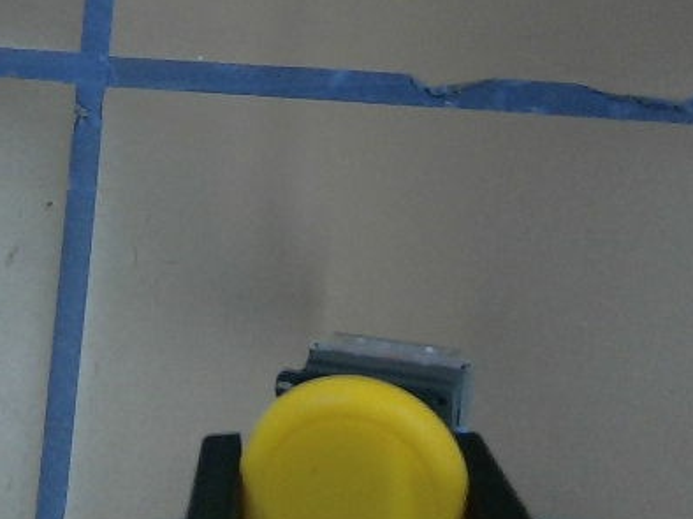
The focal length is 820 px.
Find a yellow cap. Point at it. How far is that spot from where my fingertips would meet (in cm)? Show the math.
Where the fingertips would meet: at (341, 484), depth ≈ 16.0 cm
Yellow cap: at (354, 470), depth ≈ 13.8 cm
Forward = object depth - fingertip depth = 13.8 - 16.0 = -2.2 cm
Right of the fingertips ≈ 0.1 cm
Down from the fingertips ≈ -1.0 cm
Straight-line distance = √(forward² + right² + down²) = √((-2.2)² + 0.1² + (-1.0)²) = 2.4 cm
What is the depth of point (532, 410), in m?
0.247
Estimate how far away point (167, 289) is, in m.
0.266
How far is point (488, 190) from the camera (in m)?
0.251
